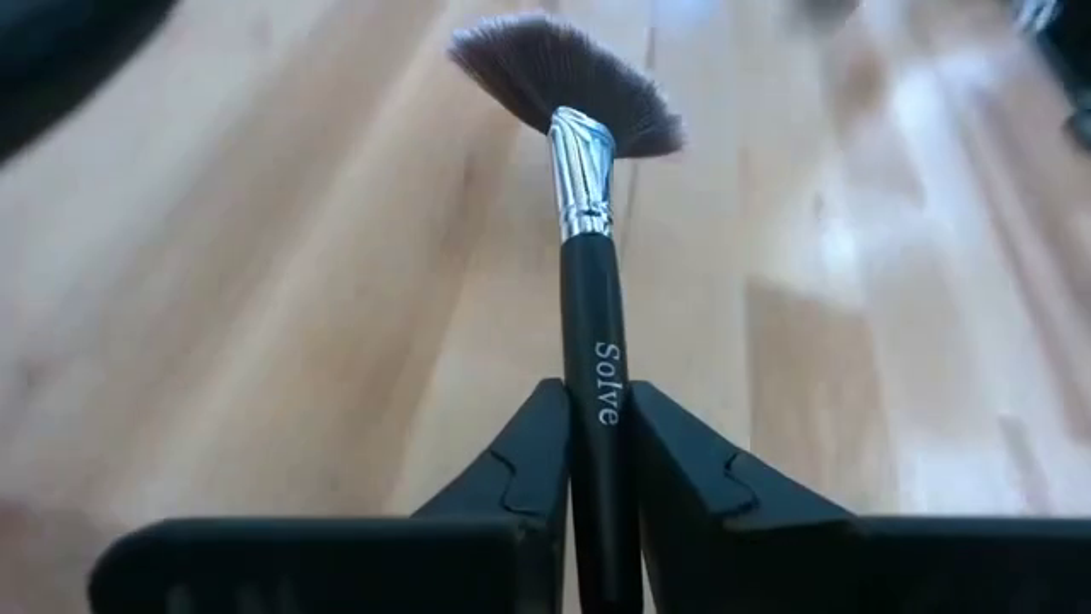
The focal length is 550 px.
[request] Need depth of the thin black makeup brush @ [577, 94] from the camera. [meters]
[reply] 0.139 m.
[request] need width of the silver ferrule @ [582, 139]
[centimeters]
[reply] 1.3 cm.
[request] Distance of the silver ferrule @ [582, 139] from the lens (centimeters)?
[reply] 12.9 cm.
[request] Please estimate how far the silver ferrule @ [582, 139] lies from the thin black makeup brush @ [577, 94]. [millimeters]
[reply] 17 mm.
